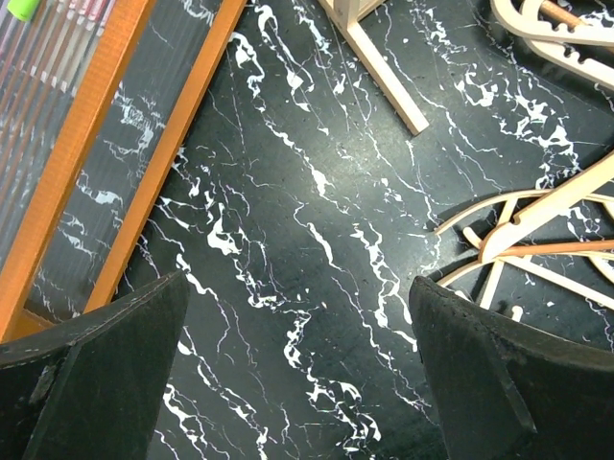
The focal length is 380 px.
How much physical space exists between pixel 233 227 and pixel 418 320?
30.3 centimetres

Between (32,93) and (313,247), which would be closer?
(32,93)

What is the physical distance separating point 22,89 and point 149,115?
15.4 cm

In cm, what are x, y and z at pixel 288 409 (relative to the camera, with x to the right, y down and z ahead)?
(-1.3, 20.0, 42.4)

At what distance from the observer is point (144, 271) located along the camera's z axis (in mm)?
423

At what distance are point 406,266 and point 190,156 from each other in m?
0.262

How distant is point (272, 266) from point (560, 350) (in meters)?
0.349

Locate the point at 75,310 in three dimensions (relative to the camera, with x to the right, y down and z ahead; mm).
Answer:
(-259, 89, 429)

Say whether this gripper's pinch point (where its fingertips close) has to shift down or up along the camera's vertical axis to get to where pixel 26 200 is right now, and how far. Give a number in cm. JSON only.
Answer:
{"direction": "up", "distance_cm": 4.2}

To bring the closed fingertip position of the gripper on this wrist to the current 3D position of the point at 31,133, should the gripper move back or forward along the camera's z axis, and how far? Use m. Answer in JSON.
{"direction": "forward", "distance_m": 0.113}

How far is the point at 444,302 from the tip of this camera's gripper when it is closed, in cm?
5.9

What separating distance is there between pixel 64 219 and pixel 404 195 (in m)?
0.378

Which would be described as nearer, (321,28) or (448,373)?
(448,373)

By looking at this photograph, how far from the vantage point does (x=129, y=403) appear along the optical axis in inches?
3.92

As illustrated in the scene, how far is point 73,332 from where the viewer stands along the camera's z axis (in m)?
0.085

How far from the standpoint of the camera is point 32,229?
0.852 ft

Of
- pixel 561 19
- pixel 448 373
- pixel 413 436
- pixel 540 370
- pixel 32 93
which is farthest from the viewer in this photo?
pixel 413 436

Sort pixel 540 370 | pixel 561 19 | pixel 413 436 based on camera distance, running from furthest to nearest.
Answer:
pixel 413 436, pixel 561 19, pixel 540 370

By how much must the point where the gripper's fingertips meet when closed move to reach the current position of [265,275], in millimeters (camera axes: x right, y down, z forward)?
(-36, 28, 265)

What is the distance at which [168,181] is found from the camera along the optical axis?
0.414 metres

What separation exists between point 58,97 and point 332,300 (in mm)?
305

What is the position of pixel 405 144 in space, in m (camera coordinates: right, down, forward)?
(0.110, -0.093, 0.394)

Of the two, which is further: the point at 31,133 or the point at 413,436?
the point at 413,436

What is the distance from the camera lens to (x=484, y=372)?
0.085 meters

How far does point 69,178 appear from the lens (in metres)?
0.257

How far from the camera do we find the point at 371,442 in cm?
42.0

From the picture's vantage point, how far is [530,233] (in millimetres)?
392
